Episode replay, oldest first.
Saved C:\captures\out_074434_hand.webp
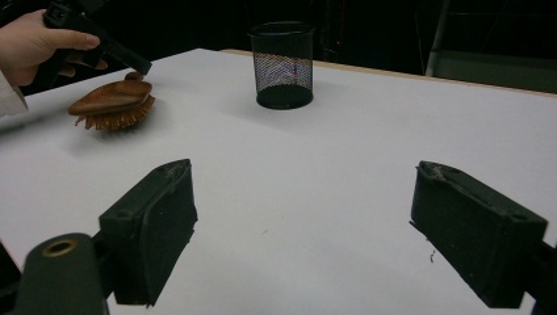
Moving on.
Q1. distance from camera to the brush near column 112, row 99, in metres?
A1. About 0.329 metres.

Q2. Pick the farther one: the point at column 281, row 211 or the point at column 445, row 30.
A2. The point at column 445, row 30.

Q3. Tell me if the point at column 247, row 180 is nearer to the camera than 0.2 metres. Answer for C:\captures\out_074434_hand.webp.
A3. Nope.

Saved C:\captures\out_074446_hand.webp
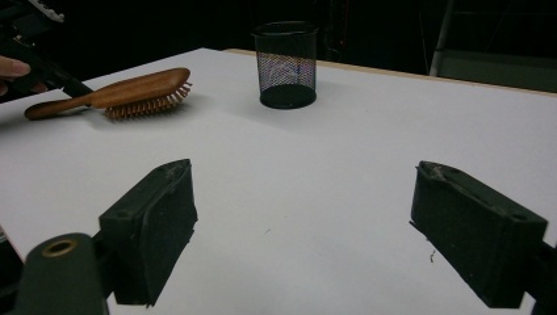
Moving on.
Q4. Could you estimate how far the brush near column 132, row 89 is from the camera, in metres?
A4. About 0.371 metres.

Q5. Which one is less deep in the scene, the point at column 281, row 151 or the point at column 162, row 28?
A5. The point at column 281, row 151.

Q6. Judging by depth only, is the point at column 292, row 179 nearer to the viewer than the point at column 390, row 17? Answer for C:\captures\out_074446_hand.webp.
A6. Yep.

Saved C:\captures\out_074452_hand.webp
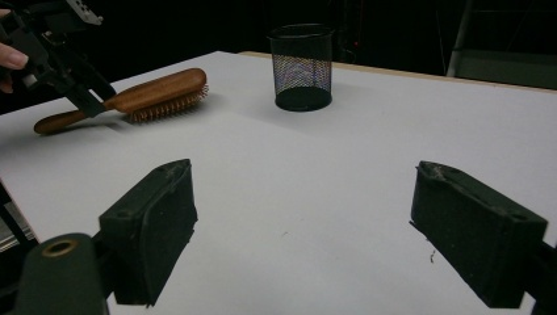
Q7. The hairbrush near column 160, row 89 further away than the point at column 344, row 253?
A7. Yep.

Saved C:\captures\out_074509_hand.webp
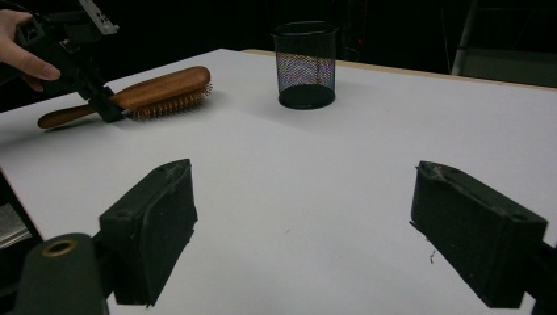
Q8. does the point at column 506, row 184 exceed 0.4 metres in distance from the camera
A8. Nope.

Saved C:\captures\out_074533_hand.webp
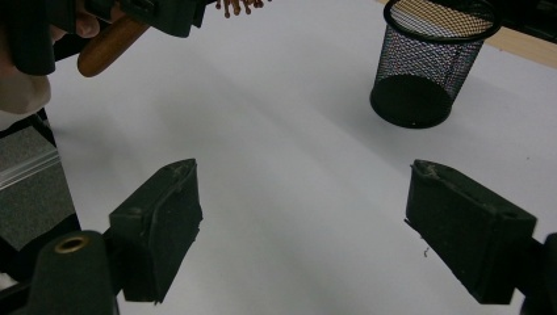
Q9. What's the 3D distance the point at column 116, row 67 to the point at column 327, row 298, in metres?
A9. About 0.406 metres.

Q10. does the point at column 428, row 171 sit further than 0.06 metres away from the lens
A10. Yep.

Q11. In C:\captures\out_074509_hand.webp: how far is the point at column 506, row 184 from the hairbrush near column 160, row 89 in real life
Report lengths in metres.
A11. About 0.392 metres.

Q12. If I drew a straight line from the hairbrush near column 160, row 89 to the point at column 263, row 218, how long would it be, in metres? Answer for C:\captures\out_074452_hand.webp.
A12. About 0.255 metres.

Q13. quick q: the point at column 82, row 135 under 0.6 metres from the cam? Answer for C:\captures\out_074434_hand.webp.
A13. Yep.

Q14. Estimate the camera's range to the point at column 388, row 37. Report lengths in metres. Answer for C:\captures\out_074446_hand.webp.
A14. About 1.749 metres.

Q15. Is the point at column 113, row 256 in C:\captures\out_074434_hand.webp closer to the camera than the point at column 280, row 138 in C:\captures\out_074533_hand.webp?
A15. Yep.

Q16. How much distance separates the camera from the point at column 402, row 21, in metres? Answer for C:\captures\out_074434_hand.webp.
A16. About 1.636 metres.

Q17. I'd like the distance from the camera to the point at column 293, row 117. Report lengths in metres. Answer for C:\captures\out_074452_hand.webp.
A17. About 0.377 metres.

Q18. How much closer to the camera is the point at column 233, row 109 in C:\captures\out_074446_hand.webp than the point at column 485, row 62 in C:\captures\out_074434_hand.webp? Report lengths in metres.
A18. 0.855 metres.

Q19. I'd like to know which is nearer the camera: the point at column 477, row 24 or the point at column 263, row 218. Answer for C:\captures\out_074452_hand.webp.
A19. The point at column 263, row 218.

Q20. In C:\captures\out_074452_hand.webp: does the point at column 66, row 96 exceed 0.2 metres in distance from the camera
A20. Yep.

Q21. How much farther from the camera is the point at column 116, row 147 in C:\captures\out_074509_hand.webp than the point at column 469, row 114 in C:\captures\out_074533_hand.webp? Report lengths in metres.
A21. 0.049 metres.

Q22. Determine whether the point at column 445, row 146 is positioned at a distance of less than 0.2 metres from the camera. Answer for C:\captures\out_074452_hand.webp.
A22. Nope.

